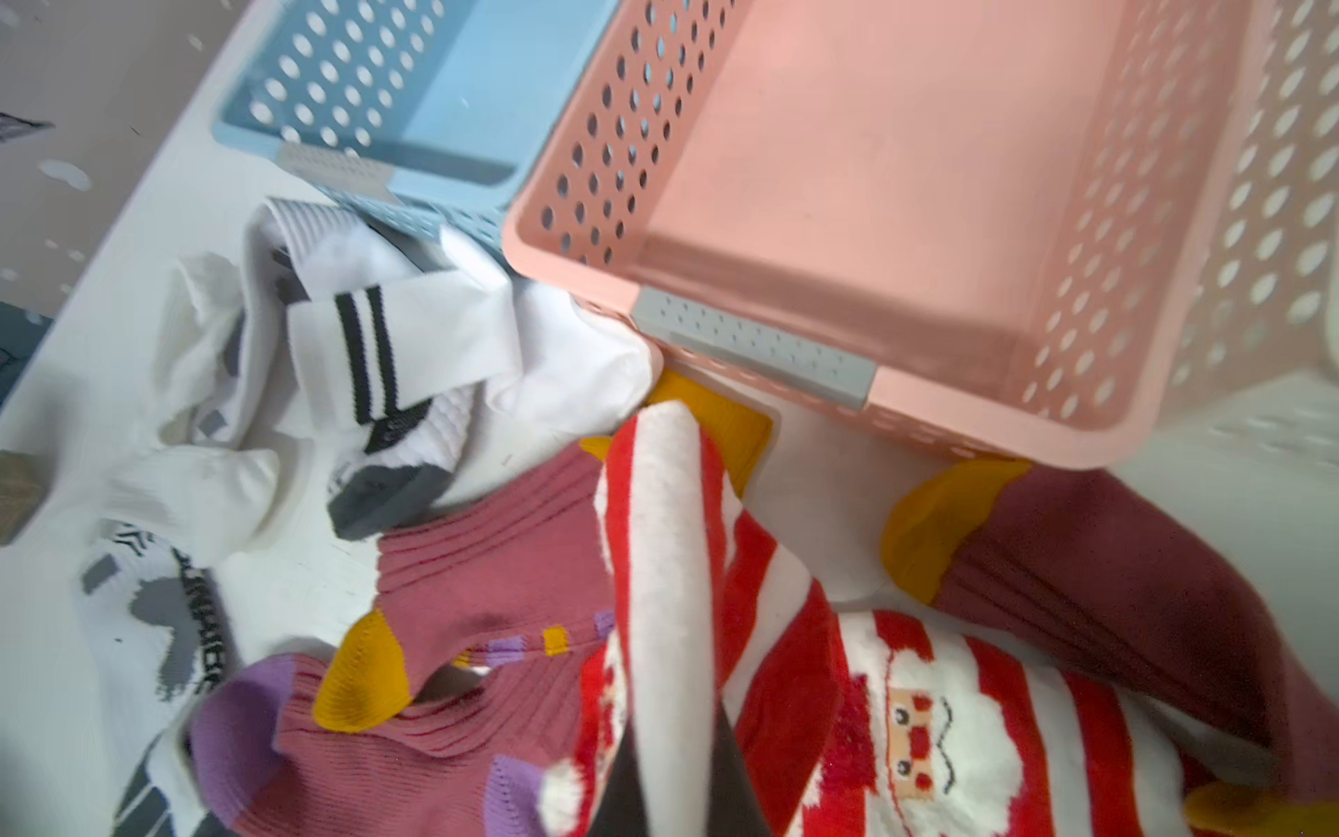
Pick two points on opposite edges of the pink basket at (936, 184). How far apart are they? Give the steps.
Actual span: about 21.1 cm
Edge pixels: (586, 74), (1205, 255)
Span in the image = sqrt((1205 - 586)^2 + (255 - 74)^2) = 645 px
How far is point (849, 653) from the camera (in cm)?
18.5
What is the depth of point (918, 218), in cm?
22.9
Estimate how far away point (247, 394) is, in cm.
27.4
